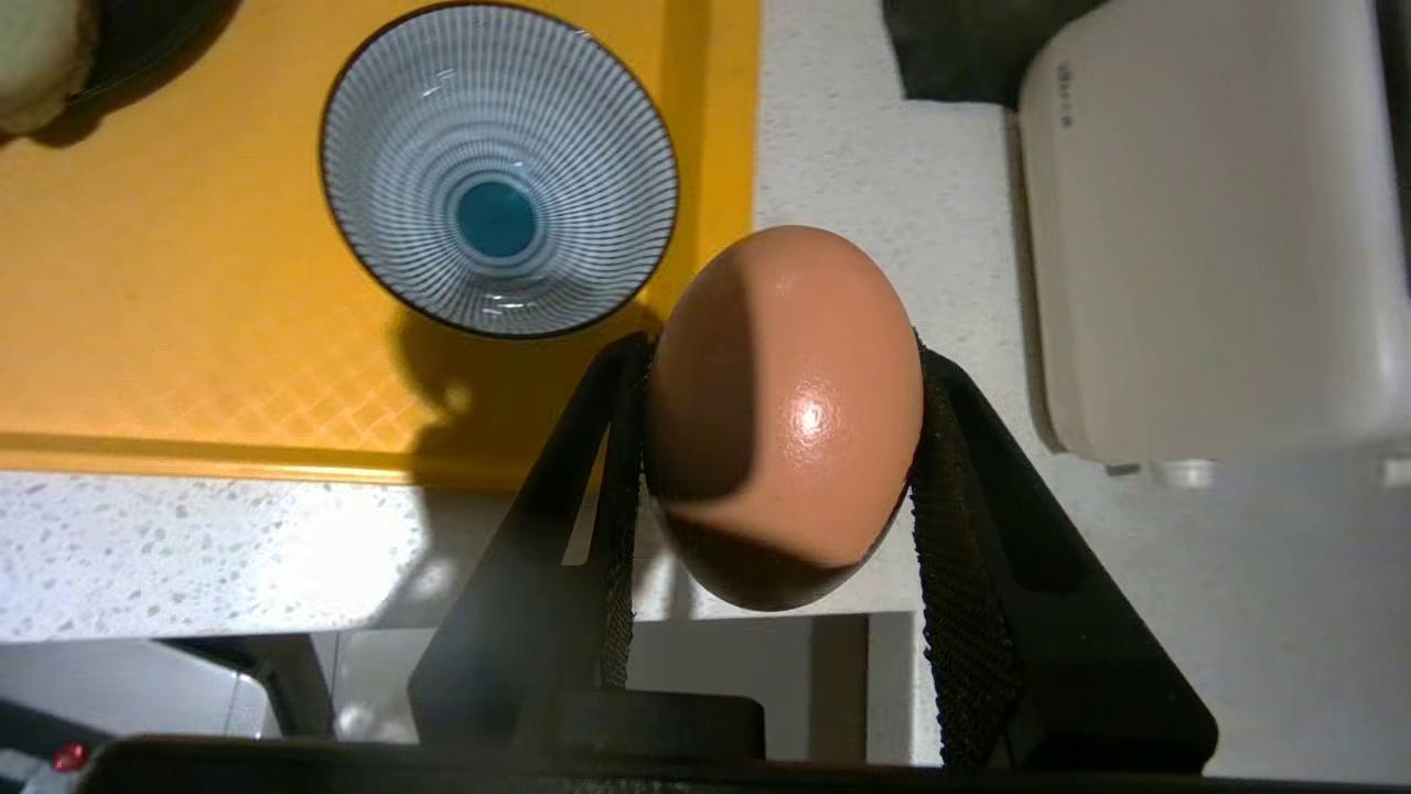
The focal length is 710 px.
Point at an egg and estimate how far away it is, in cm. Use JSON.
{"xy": [783, 415], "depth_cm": 9.9}
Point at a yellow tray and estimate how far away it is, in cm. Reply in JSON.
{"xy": [167, 364], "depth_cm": 22.9}
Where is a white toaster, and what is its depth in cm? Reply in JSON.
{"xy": [1203, 255], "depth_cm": 29.2}
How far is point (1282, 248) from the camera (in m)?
0.26
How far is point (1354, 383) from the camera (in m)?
0.25
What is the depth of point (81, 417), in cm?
22.0
